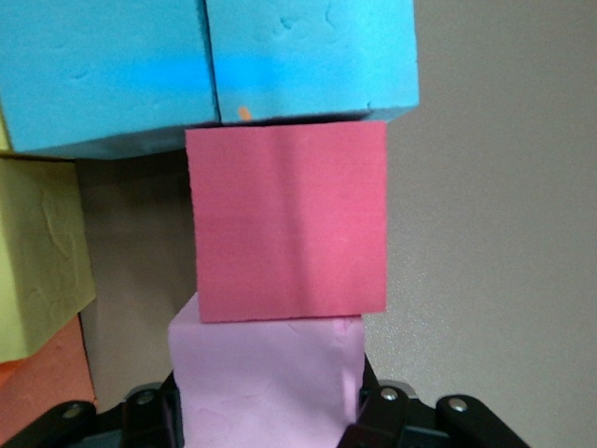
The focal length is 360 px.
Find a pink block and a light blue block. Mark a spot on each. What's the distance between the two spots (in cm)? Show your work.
Pink block: at (289, 198), depth ≈ 10.9 cm
Light blue block: at (305, 58), depth ≈ 10.5 cm
Difference across the image ≈ 4.1 cm
Depth difference = 10.9 - 10.5 = 0.4 cm
Distance = √(difference across the image² + depth difference²) = √(4.1² + 0.4²) = 4.1 cm
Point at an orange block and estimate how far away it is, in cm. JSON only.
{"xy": [35, 383], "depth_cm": 13.7}
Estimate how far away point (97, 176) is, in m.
0.168
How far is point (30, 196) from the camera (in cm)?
12.6
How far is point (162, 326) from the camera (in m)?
0.179
